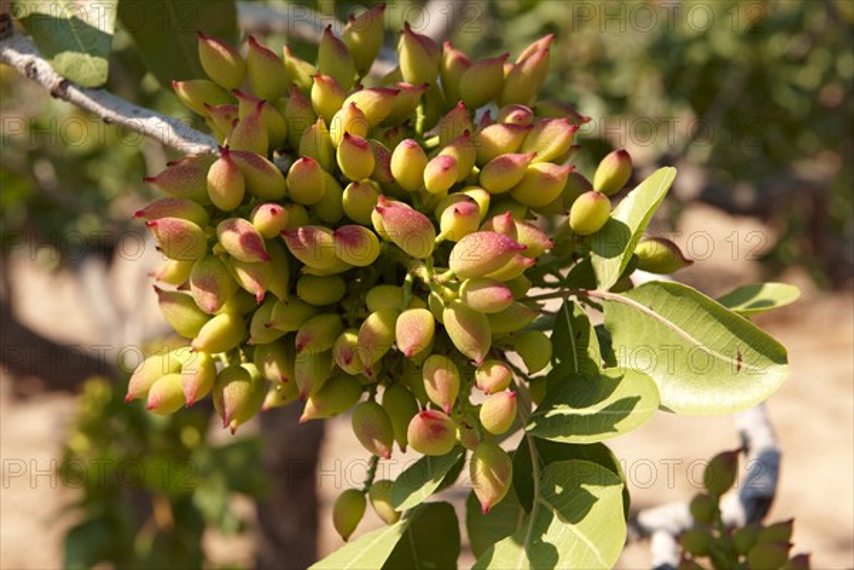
[INFO] straight-line distance the red-tinted pistachio hull seen at (481, 254) to point (557, 277): 8 cm
[INFO] Euclidean distance the green leaf seen at (693, 349) to point (641, 346): 2 cm
[INFO] point (608, 334)–point (446, 394) distance: 7 cm
[INFO] the green leaf seen at (693, 349) camera range: 49 cm
[INFO] distance camera to the red-tinted pistachio hull seen at (481, 254): 46 cm
[INFO] point (608, 334) distance from viewpoint: 52 cm
[INFO] point (446, 394) depth value: 47 cm
